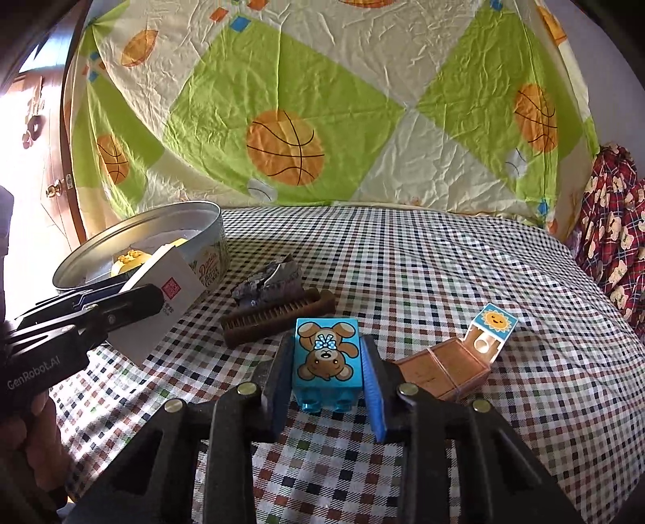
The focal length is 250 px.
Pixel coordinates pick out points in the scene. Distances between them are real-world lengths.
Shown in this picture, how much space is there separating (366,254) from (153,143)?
0.586 m

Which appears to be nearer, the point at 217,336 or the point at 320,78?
the point at 217,336

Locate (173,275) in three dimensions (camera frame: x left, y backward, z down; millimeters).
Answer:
(98, -139, -1)

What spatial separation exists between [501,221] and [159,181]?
0.804 m

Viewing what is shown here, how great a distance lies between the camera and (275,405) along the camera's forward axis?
7.4 cm

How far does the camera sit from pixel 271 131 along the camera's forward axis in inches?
16.29

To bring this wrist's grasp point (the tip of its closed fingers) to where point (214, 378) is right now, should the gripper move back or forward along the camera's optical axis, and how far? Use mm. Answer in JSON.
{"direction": "forward", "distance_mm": 28}

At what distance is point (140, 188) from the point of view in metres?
0.498

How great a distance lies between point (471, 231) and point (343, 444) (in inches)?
15.82

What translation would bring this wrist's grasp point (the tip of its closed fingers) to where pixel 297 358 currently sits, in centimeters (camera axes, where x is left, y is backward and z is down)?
(1.4, 1.9, 0.1)

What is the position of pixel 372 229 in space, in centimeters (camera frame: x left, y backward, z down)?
(-7.7, -39.7, -8.0)

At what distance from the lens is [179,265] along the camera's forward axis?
142 millimetres

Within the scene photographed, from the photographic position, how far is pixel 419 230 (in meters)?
0.388

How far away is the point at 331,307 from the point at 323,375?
0.116 m

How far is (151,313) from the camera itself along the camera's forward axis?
0.120 m

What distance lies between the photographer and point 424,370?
0.142 metres

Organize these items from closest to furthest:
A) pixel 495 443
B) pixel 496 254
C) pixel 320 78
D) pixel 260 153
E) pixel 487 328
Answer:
pixel 495 443 → pixel 487 328 → pixel 496 254 → pixel 320 78 → pixel 260 153

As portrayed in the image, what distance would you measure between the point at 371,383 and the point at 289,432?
0.241 ft

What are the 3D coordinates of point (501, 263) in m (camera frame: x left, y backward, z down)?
(-0.257, -0.294, -0.021)

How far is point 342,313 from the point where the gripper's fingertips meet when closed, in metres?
0.092

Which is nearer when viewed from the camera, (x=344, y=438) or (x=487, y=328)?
(x=344, y=438)

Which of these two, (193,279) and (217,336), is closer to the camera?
(193,279)

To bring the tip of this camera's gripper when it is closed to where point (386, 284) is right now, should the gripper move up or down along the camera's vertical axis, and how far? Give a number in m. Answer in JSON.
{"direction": "up", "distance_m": 0.029}

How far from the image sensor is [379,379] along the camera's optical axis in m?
0.085

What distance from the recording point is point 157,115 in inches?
15.30

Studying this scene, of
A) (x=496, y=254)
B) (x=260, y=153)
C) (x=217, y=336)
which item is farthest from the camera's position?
(x=260, y=153)

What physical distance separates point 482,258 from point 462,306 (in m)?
0.137
